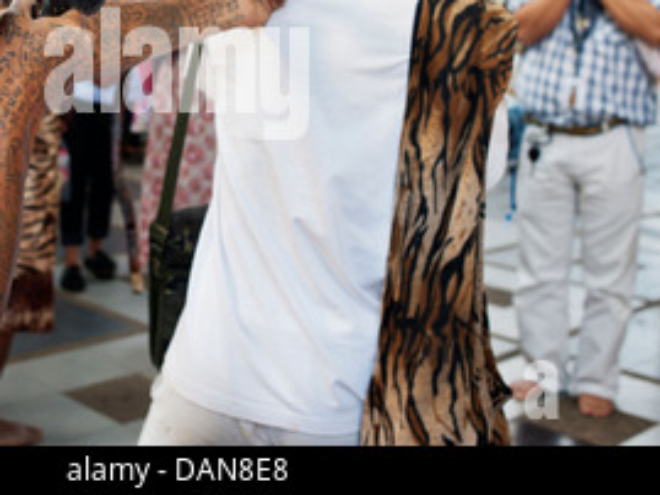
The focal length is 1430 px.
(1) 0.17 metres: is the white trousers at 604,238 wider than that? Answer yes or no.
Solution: yes
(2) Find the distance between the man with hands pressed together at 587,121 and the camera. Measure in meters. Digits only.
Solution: 3.7
